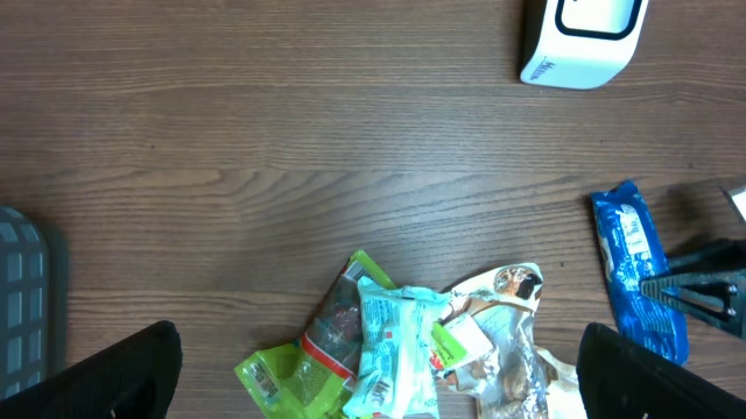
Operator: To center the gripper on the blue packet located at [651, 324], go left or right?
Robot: Right
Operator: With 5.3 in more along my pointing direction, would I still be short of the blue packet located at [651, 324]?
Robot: Yes
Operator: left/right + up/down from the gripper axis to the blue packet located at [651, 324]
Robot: Right 10.6 in, down 7.4 in
